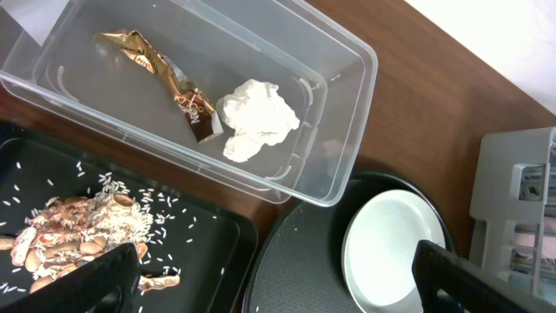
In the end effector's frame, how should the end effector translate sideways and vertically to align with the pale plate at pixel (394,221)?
177 mm right, then 203 mm down
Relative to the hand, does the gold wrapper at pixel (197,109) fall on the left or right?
left
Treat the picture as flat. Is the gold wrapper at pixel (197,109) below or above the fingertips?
above
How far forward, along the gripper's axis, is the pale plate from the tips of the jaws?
around 270 mm
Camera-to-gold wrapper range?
around 307 mm
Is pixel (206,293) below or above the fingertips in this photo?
below
